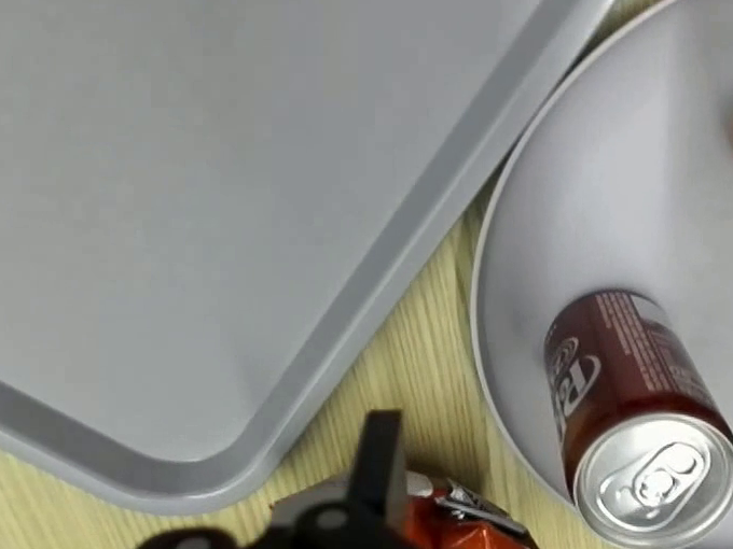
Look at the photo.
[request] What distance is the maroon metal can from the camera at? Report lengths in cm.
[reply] 24.5
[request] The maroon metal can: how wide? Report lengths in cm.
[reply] 5.4
